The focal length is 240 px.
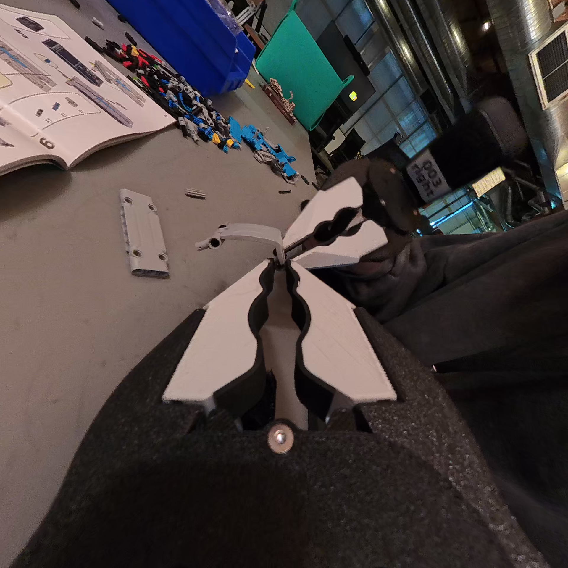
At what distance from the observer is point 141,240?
0.166 m

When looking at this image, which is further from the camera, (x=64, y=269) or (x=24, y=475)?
(x=64, y=269)

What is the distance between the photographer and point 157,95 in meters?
0.299

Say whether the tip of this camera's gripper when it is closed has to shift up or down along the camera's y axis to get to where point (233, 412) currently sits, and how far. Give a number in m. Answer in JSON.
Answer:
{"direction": "down", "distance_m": 0.052}

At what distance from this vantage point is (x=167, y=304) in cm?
16.2

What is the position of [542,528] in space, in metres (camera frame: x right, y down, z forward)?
(0.173, 0.163, 0.159)

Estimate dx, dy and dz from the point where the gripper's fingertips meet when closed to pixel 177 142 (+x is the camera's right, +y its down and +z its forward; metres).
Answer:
(-0.126, -0.154, 0.130)

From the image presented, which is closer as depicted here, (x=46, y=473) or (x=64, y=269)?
(x=46, y=473)

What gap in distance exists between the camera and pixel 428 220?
4.878 meters

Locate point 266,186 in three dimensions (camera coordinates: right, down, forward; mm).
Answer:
(-30, -169, 414)

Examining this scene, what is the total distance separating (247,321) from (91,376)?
0.289 feet

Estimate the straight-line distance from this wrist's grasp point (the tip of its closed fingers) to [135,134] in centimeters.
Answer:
19.8

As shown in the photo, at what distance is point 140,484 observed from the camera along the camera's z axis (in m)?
0.045

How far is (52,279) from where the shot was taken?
4.85 inches

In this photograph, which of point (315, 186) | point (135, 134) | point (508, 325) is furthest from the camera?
point (315, 186)

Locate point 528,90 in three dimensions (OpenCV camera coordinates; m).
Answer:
(2.916, -2.309, 2.846)

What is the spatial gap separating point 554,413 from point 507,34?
14.312 ft

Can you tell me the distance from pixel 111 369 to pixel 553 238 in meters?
0.415

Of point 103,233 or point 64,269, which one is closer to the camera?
point 64,269

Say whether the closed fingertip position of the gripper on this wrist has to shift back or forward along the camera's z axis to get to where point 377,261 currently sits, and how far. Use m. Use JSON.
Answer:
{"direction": "forward", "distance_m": 0.047}

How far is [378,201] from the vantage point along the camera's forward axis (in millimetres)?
207

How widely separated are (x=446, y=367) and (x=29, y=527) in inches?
13.43

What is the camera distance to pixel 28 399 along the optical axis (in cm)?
9.6

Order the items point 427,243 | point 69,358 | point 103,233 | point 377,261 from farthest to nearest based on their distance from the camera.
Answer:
point 427,243
point 377,261
point 103,233
point 69,358

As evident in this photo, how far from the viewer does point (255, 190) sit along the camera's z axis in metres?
0.373

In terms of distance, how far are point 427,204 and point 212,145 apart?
0.295 metres

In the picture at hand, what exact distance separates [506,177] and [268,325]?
20.267ft
